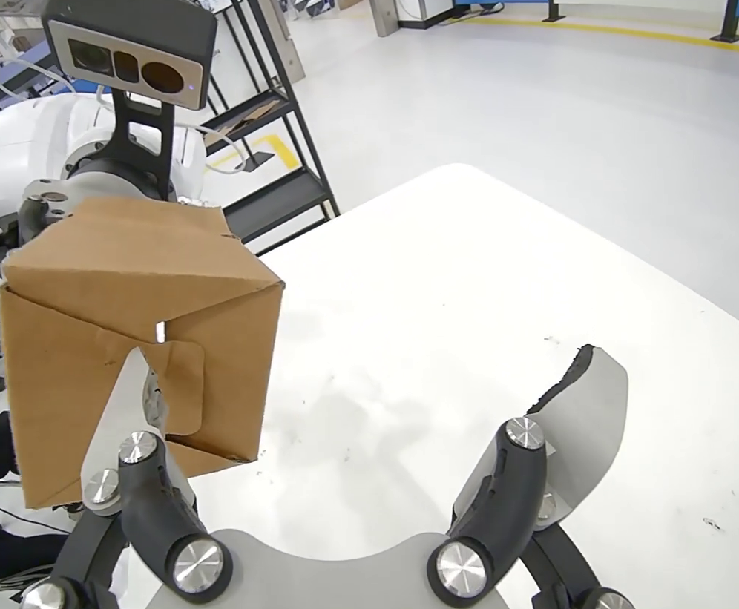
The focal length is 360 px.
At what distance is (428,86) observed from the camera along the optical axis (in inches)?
110.97

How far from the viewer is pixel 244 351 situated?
0.127 metres

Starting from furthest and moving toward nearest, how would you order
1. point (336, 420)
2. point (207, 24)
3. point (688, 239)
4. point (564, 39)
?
1. point (564, 39)
2. point (688, 239)
3. point (336, 420)
4. point (207, 24)

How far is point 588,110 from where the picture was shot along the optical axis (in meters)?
1.955

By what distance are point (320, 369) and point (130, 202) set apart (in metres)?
0.271

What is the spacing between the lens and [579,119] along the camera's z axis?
6.325 feet

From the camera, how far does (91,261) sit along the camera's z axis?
4.09 inches

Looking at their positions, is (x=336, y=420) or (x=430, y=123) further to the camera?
(x=430, y=123)

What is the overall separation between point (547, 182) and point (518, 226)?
140.2cm

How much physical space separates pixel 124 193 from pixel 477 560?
0.238m

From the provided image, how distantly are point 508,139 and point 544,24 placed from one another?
6.141ft

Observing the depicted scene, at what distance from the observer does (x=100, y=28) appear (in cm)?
13.8

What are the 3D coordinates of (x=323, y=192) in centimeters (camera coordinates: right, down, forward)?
(-17.9, -37.7, 126.1)

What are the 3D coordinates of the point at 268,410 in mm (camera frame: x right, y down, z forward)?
(-118, 121, 384)

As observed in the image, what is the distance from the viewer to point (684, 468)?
247 millimetres

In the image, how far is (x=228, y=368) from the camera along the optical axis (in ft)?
0.415

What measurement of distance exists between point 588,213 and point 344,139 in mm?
1742

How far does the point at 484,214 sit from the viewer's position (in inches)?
19.95

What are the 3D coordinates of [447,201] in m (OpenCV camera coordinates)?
(0.107, -0.149, 0.553)

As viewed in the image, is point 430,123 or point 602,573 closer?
point 602,573

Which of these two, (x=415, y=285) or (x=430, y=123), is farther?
(x=430, y=123)

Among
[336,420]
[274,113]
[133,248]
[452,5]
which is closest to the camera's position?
[133,248]

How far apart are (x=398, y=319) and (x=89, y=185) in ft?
1.014
